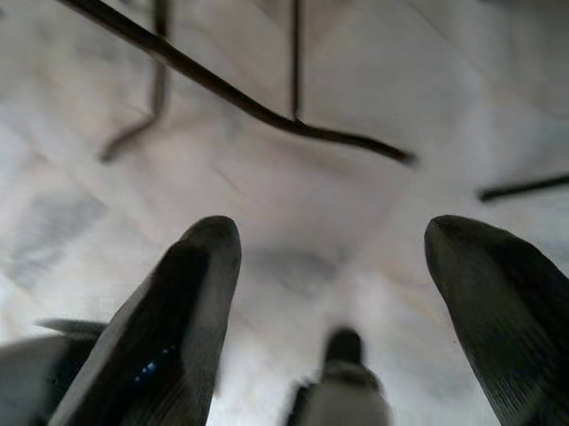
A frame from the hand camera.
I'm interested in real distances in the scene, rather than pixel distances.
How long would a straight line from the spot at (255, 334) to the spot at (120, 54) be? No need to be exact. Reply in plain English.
The distance separating the spot at (255, 334) and the spot at (120, 54) is roughly 715 mm.
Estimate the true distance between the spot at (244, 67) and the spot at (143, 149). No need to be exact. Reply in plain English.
The spot at (244, 67) and the spot at (143, 149) are 293 mm apart.
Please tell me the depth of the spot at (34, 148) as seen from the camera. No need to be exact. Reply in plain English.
The distance from the camera to the spot at (34, 148) comes out to 849 mm.
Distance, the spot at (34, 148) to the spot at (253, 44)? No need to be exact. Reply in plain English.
The spot at (34, 148) and the spot at (253, 44) sit about 571 mm from each other.
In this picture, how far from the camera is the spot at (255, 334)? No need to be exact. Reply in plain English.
The scene depth at the spot at (255, 334) is 643 mm.
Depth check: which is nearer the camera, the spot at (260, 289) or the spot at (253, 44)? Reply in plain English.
Weighing the spot at (260, 289) against the spot at (253, 44) for camera distance, the nearer is the spot at (260, 289).
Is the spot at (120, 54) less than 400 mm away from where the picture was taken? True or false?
false
